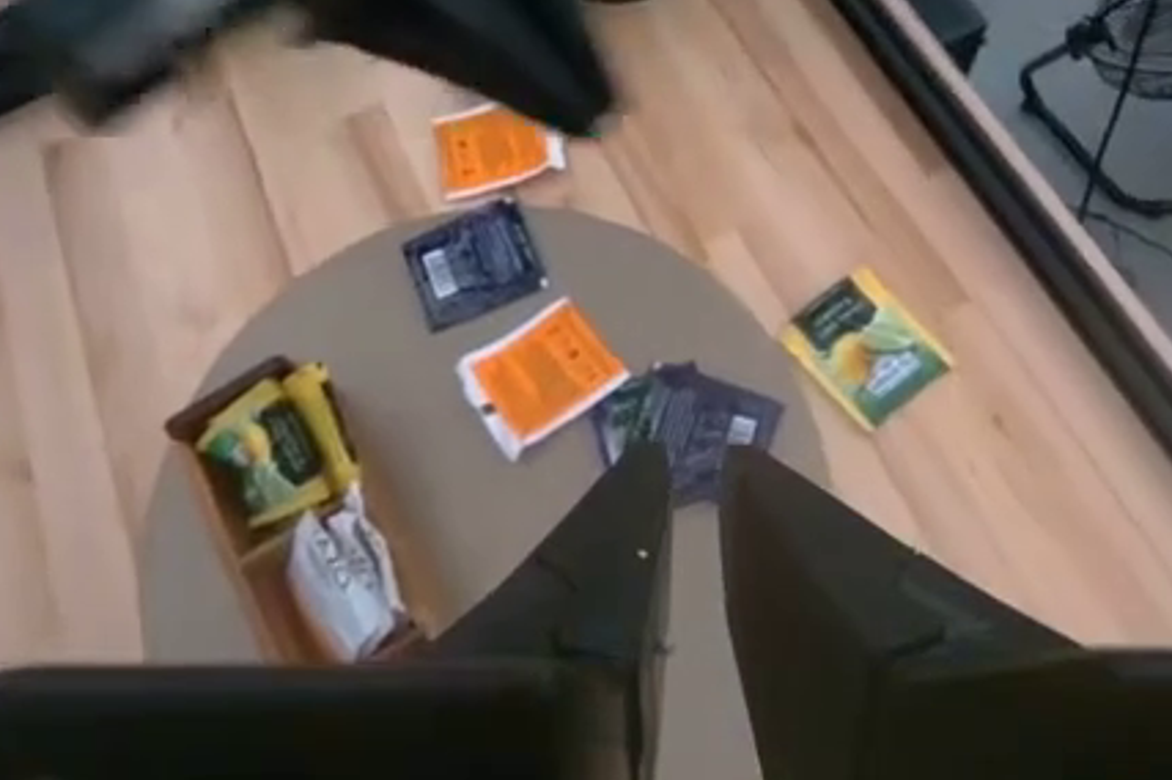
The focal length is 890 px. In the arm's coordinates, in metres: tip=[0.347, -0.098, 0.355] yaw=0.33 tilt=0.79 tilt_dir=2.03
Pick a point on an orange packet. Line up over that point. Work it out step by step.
Orange packet: pixel (547, 369)
Where the gripper would land: (731, 664)
Offset right in the picture ≈ -0.095 m
Offset up in the picture ≈ 0.157 m
Picture right, in the arm's axes = (cos(yaw), sin(yaw)) = (cos(0.33), sin(0.33)) = (0.946, 0.324)
Picture up, in the arm's axes = (-sin(yaw), cos(yaw)) = (-0.324, 0.946)
Move = offset right × picture right + offset up × picture up = -0.095 × (0.946, 0.324) + 0.157 × (-0.324, 0.946) = (-0.141, 0.118) m
New position = tip + move = (0.347, -0.098) + (-0.141, 0.118) = (0.206, 0.020) m
Length of the move = √((-0.141)² + 0.118²) = 0.184 m
Lined up already (within 0.02 m)? 0.184 ≥ 0.02, so no
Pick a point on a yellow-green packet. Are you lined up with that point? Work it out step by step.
Yellow-green packet: pixel (871, 352)
Where the gripper would land: (731, 664)
Offset right in the picture ≈ 0.084 m
Offset up in the picture ≈ 0.159 m
Picture right, in the arm's axes = (cos(yaw), sin(yaw)) = (cos(0.33), sin(0.33)) = (0.946, 0.324)
Picture up, in the arm's axes = (-sin(yaw), cos(yaw)) = (-0.324, 0.946)
Move = offset right × picture right + offset up × picture up = 0.084 × (0.946, 0.324) + 0.159 × (-0.324, 0.946) = (0.028, 0.178) m
New position = tip + move = (0.347, -0.098) + (0.028, 0.178) = (0.375, 0.080) m
Length of the move = √(0.028² + 0.178²) = 0.180 m
Lined up (within 0.02 m)? 0.180 ≥ 0.02, so no
